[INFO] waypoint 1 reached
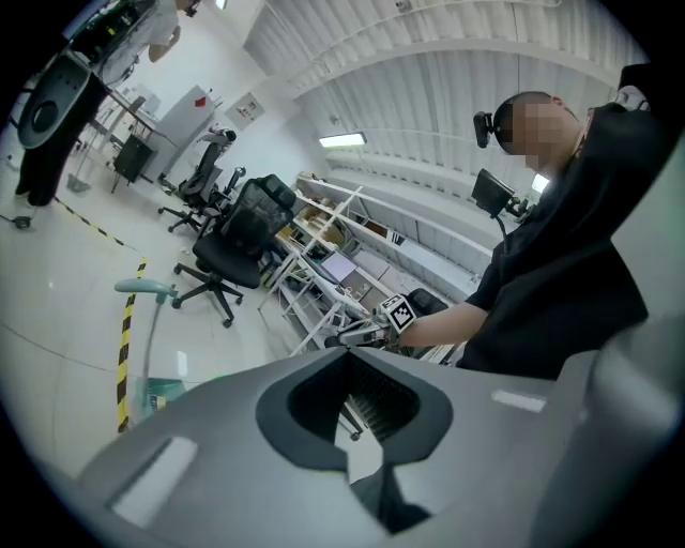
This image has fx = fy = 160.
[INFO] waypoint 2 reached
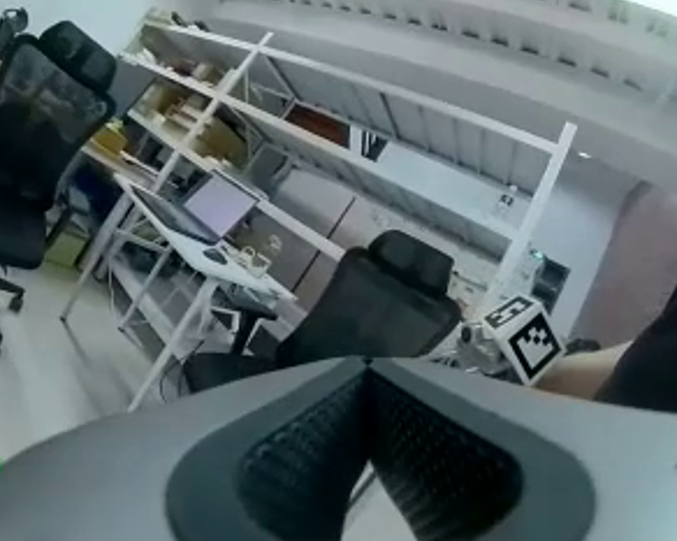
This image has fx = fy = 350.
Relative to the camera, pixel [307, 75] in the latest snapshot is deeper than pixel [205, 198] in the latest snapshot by 0.64 m.
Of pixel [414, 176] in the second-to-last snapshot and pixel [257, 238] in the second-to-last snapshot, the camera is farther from pixel [414, 176] in the second-to-last snapshot.
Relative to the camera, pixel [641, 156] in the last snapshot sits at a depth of 1.81 m.
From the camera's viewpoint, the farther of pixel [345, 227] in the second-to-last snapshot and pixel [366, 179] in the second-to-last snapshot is pixel [366, 179] in the second-to-last snapshot.
